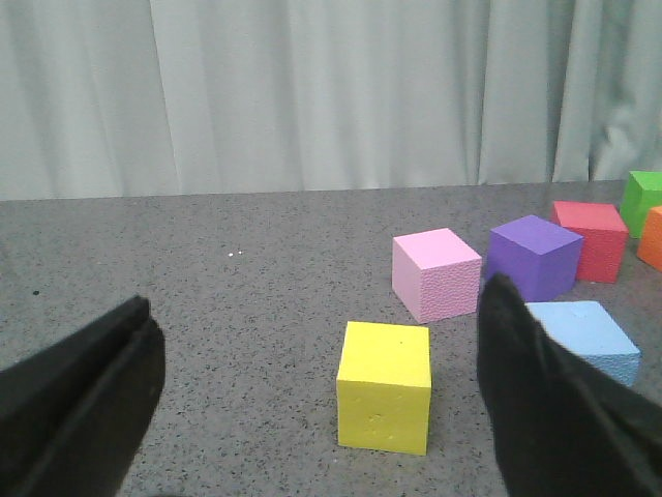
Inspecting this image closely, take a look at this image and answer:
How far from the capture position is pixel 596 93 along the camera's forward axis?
711 mm

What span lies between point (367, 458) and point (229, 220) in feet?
1.337

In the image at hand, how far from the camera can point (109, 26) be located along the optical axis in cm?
65.9

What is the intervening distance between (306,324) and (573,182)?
497 millimetres

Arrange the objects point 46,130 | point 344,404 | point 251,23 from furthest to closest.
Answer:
point 46,130 → point 251,23 → point 344,404

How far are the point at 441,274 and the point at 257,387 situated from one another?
0.184m

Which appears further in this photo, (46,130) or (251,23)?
(46,130)

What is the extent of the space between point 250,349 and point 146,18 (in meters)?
0.460

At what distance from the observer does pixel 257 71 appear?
688 millimetres

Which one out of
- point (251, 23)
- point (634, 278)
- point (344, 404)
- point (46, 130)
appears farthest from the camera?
point (46, 130)

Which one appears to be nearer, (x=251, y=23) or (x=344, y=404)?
(x=344, y=404)

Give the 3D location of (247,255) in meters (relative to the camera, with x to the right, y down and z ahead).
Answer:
(-0.099, 0.035, 0.595)

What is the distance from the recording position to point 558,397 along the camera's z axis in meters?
0.079

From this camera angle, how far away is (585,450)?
0.072 meters

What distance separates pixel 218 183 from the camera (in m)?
0.756

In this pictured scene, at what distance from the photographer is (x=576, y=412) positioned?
2.94 inches

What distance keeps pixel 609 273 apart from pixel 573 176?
281mm

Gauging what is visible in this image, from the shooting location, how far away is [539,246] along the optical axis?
1.542ft

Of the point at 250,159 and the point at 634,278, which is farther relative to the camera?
the point at 250,159

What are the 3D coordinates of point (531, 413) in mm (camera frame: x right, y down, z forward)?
(34, 32, 86)

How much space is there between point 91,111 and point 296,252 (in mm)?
363

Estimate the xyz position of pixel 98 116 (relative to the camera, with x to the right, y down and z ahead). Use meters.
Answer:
(-0.324, -0.151, 0.710)

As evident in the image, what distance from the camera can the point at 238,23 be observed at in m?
0.662
